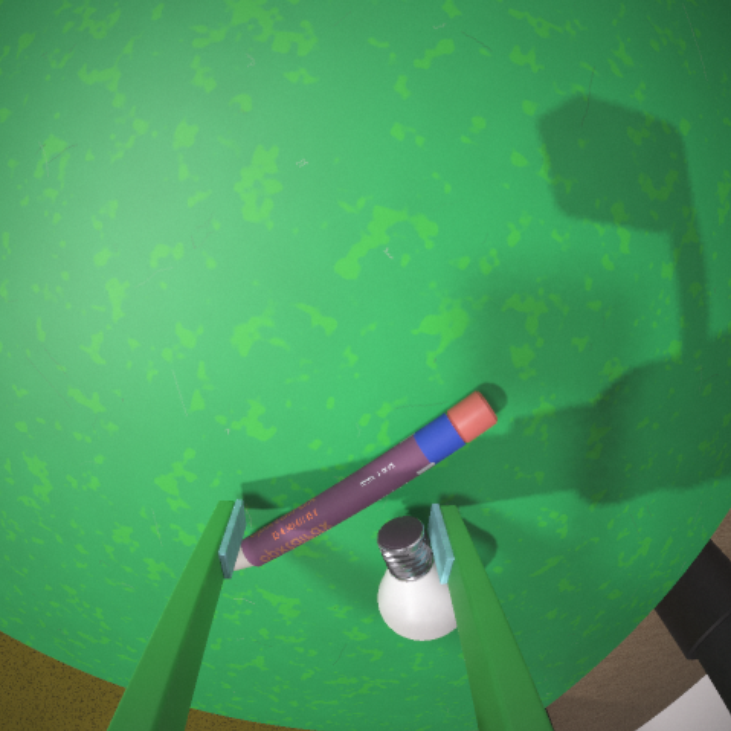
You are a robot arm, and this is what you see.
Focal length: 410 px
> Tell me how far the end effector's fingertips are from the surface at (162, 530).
7.4 cm.
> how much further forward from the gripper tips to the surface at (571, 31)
1.2 cm.
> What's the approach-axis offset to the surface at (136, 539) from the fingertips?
0.6 cm.
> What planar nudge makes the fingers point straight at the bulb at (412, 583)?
2.6 cm right, 1.7 cm down.
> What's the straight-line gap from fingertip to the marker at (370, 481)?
2.0 cm.
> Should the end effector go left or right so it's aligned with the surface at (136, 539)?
Left.
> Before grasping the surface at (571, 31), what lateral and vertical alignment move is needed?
7.6 cm right, 16.7 cm up.
